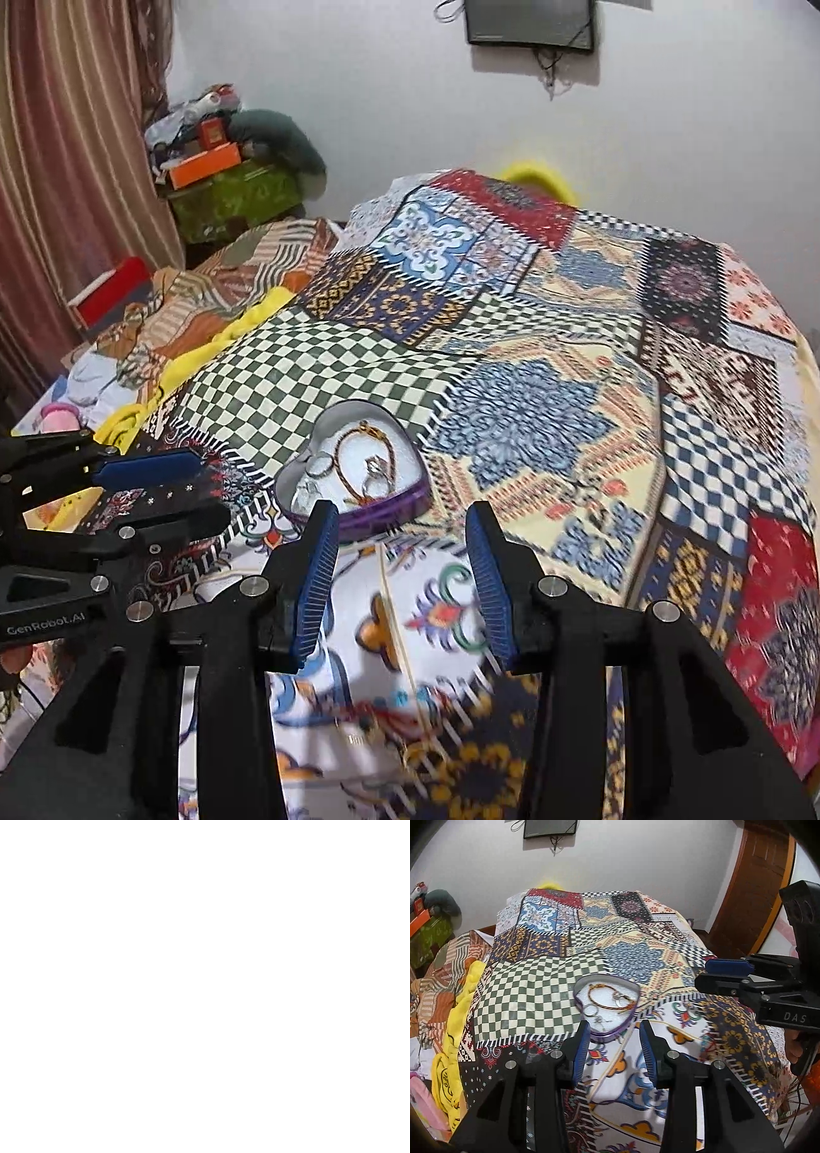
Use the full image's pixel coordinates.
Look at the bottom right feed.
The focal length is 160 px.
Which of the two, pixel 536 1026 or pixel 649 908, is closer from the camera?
pixel 536 1026

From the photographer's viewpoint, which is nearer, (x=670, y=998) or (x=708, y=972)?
(x=708, y=972)

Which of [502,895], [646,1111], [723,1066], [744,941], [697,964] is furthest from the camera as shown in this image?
[744,941]

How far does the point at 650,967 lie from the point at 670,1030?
0.15 metres

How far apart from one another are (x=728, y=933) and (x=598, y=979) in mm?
2059

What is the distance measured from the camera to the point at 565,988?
10.16 inches

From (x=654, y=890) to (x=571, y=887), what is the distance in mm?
818

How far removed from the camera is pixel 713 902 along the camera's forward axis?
1.61m

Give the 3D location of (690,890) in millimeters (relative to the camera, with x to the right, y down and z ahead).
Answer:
(869, -1089, 1433)

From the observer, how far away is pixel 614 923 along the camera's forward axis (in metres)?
0.49

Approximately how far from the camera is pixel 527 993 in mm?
234

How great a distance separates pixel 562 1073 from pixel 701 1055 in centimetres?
17.6

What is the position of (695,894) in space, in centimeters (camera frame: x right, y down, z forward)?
(96.8, -109.1, 148.2)

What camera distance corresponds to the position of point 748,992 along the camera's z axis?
9.1cm

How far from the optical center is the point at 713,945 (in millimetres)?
1827

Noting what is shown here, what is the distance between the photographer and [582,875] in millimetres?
1069

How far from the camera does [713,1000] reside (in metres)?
0.26
